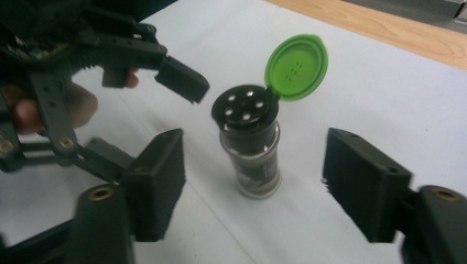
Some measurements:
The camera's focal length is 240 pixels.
[request] Can the hand, opened 9 cm, get around the green flip lid?
[reply] Yes
[request] Give the depth of the green flip lid relative to the camera. Use cm. Round it.
[reply] Roughly 14 cm.
[request] How far away from the viewer does the jar sit? Use cm. Round it.
[reply] 15 cm.
[request] How far is it from the green flip lid near (296, 67) over to the jar near (250, 149)? Use cm. Round it.
[reply] That's roughly 6 cm.
